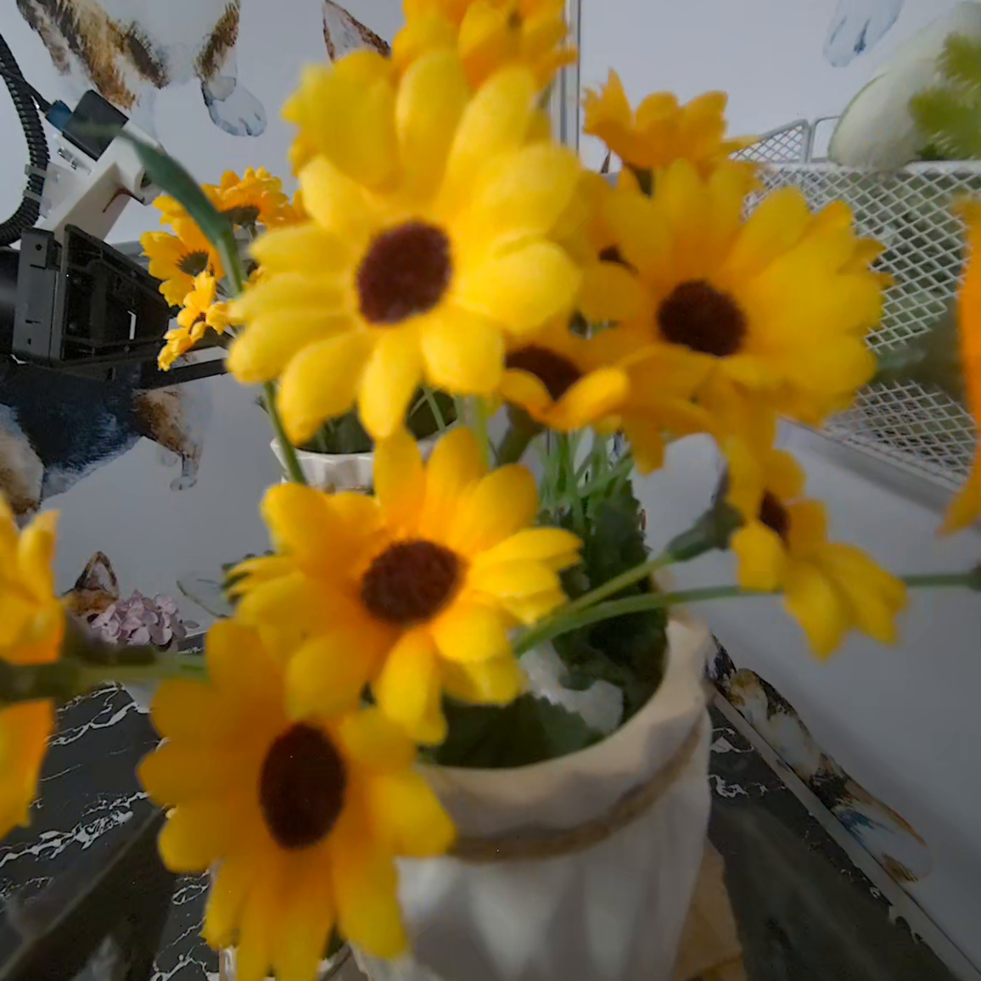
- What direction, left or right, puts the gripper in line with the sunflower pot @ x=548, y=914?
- Right.
